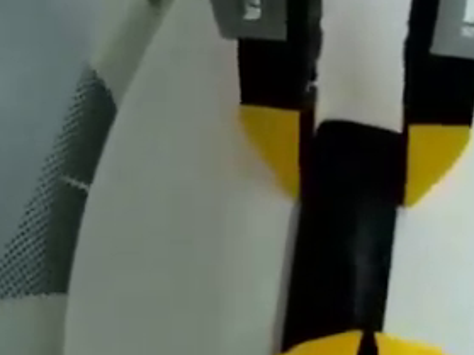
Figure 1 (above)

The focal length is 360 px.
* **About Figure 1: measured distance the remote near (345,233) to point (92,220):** 12 cm
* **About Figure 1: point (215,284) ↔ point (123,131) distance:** 9 cm
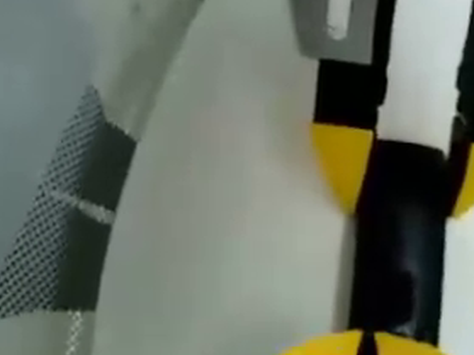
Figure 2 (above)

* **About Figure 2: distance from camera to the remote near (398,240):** 13 cm
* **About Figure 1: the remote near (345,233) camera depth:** 13 cm
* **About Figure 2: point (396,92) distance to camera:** 16 cm
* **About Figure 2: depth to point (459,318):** 12 cm
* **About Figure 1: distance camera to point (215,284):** 15 cm
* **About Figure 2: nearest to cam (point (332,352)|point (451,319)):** Point (332,352)
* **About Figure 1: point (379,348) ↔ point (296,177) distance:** 7 cm
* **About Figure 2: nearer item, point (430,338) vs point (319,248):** Point (430,338)
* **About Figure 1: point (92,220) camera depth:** 17 cm
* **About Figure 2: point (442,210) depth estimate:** 13 cm
